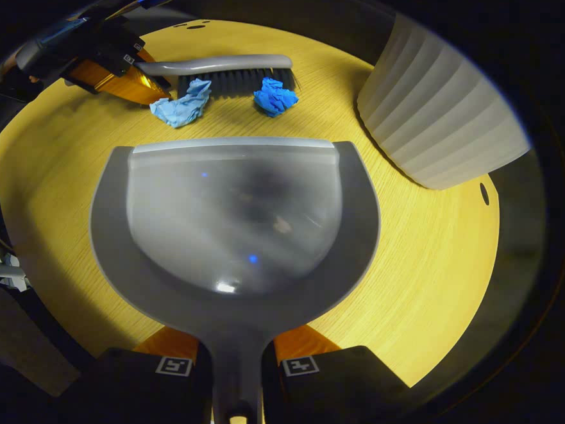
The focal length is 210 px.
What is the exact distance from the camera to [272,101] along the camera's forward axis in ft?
0.641

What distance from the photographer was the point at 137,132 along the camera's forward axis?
16.9cm

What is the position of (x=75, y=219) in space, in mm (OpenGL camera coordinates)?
(-205, -7, -127)

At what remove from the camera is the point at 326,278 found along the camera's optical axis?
0.462ft

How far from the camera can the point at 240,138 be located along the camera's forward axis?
16.3 cm

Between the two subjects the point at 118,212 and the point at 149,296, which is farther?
the point at 118,212

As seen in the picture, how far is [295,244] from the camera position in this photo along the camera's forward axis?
162mm

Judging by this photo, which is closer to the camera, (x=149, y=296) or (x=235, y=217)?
(x=149, y=296)

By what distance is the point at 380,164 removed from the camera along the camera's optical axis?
222mm

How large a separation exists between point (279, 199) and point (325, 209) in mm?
41

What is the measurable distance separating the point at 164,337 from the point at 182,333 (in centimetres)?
1.2

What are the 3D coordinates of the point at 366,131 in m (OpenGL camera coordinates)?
(0.116, 0.116, -0.235)

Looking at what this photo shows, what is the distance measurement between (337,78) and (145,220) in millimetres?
364

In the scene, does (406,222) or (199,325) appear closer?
(199,325)

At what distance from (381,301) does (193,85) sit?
0.315 meters

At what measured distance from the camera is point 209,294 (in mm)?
134

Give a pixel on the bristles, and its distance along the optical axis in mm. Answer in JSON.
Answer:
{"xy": [235, 81], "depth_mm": 184}

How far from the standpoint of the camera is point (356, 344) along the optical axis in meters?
0.157
